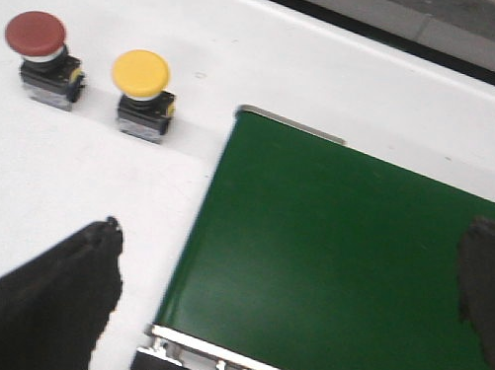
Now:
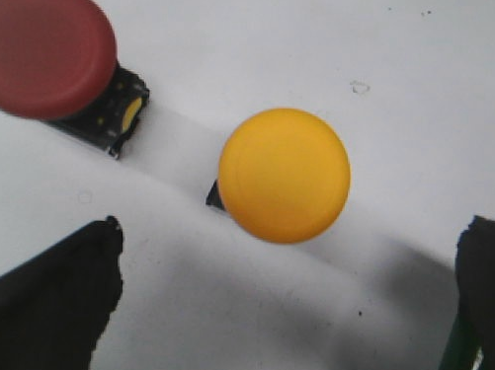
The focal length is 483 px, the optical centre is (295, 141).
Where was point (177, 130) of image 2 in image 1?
[101, 98]
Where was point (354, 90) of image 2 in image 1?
[197, 76]
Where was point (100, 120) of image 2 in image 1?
[60, 76]
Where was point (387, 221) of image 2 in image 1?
[218, 134]
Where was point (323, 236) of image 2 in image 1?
[183, 142]
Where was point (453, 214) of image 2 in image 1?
hidden
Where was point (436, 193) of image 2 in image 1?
hidden
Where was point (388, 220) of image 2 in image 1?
[219, 133]
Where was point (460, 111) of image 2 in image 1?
[256, 83]
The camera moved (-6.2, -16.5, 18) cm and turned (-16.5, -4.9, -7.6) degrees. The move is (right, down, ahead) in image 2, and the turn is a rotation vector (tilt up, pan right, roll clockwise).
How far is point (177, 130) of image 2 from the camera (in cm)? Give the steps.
Same point in image 1: (101, 98)
Lens distortion: small
With the camera's turn undone = (101, 98) rotated by (16.5, 4.9, 7.6) degrees = (152, -71)
Disparity in y = -71 - 130 = -201 px
Pixels from centre = -71 - 141 = -212 px
Depth = (focal length * move down - pixels from centre * move ahead) / disparity = (483 * (-16.5) - (-212) * 18) / (-201) = (-7969.5 - (-3816)) / (-201) = -4153.5 / (-201) = 20.7 cm
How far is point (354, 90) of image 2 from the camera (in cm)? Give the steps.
Same point in image 1: (197, 76)
Lens distortion: small
With the camera's turn undone = (197, 76) rotated by (16.5, 4.9, 7.6) degrees = (253, -84)
Disparity in y = -84 - 90 = -174 px
Pixels from centre = -84 - 141 = -225 px
Depth = (focal length * move down - pixels from centre * move ahead) / disparity = (483 * (-16.5) - (-225) * 18) / (-174) = (-7969.5 - (-4050)) / (-174) = -3919.5 / (-174) = 22.5 cm
